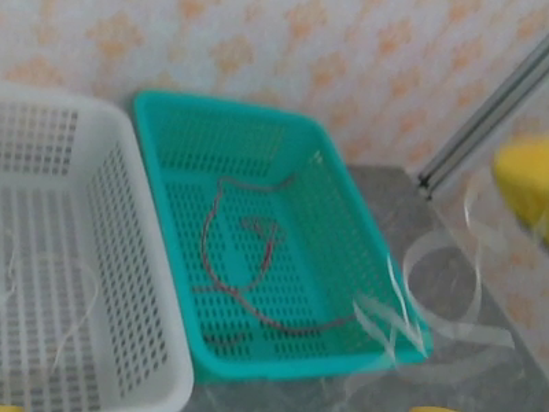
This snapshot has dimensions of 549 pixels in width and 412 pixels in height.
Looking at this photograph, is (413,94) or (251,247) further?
(413,94)

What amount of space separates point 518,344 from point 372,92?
16.00 inches

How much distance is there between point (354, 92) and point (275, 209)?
200 millimetres

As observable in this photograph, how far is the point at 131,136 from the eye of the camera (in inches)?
21.45

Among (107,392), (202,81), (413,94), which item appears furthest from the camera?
(413,94)

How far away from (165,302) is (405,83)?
0.525 m

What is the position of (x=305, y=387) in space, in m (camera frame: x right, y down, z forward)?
(0.032, 0.193, 0.570)

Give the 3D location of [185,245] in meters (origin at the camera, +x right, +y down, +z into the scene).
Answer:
(-0.103, 0.045, 0.619)

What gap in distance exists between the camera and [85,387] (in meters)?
0.451

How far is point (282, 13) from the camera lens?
0.620 meters

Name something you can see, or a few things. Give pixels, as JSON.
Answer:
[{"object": "red-brown cable", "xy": [271, 246]}]

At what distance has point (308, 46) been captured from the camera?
0.673m

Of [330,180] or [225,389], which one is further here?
[330,180]

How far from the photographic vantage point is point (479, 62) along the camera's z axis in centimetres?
83.2

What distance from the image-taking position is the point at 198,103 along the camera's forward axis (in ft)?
2.108

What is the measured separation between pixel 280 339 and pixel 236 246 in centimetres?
12.8

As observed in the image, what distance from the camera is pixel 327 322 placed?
2.087ft

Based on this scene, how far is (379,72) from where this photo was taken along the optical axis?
76.4cm
